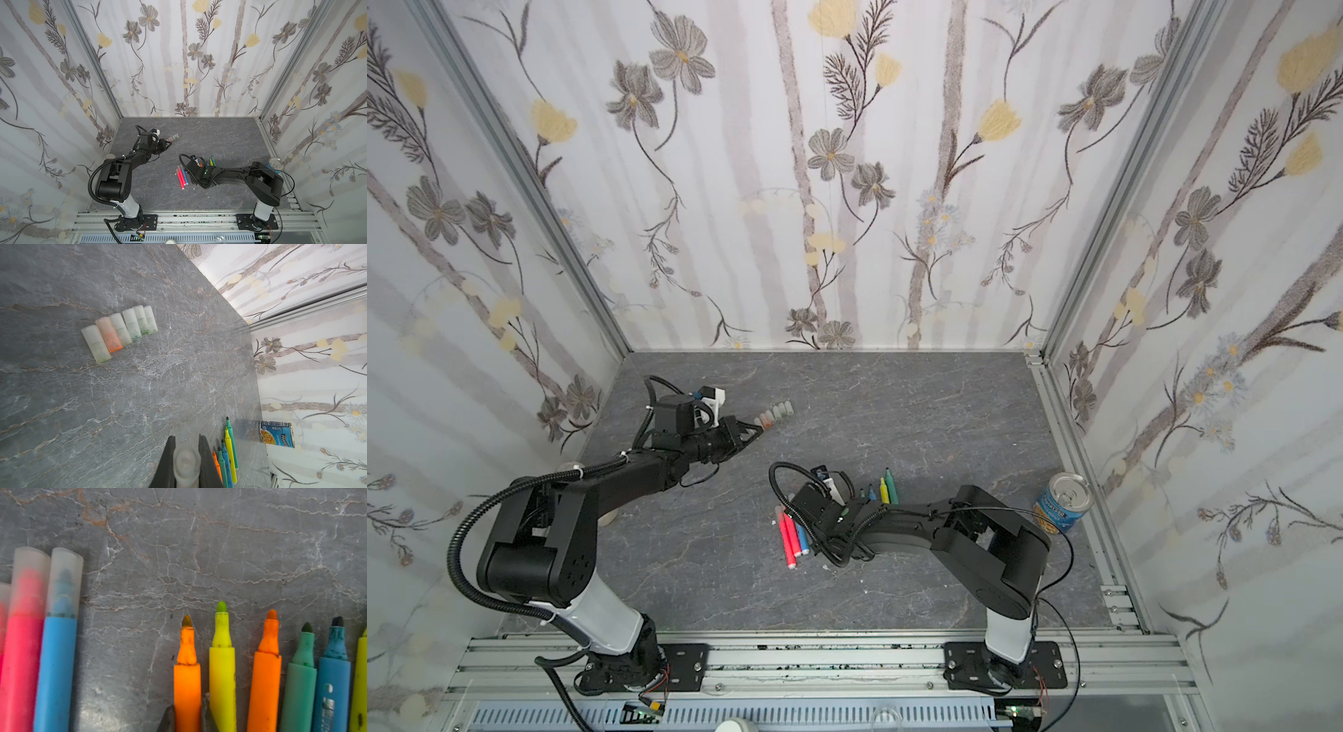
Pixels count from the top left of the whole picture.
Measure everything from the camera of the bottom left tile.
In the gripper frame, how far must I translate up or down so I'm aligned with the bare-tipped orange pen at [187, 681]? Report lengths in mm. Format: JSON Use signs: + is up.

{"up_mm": 21}

